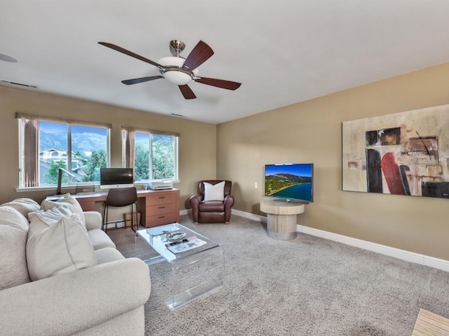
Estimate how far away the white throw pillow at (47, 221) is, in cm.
146.7
